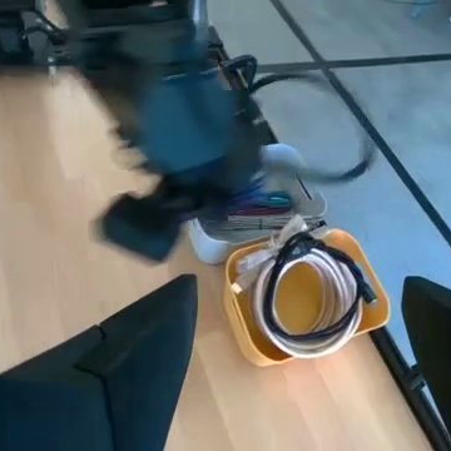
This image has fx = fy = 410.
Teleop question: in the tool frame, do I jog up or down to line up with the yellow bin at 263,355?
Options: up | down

down

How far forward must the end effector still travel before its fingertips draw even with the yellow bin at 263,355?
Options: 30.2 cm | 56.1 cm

30.2 cm

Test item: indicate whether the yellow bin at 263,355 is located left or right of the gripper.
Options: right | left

left

